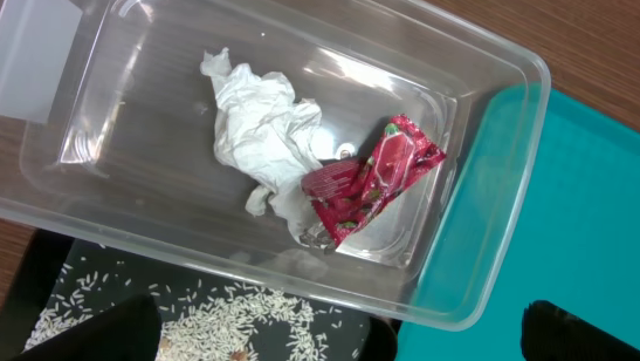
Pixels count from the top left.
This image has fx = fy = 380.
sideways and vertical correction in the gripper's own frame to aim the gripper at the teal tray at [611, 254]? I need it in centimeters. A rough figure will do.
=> Shift 27 cm right and 17 cm down.
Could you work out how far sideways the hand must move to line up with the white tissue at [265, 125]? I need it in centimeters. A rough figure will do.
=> 5 cm left, more or less.
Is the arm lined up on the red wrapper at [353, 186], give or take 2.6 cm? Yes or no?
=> no
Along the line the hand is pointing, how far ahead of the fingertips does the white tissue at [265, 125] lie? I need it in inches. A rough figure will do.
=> I'd say 7 in.
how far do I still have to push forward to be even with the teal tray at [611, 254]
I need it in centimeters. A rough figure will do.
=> 24 cm or so.
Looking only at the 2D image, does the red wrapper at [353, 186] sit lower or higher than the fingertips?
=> The red wrapper at [353, 186] is higher in the 2D image.
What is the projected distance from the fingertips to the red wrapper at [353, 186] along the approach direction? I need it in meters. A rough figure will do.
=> 0.19 m ahead.
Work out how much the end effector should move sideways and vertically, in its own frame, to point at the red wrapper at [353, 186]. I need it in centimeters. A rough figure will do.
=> Move 1 cm right and 6 cm down.
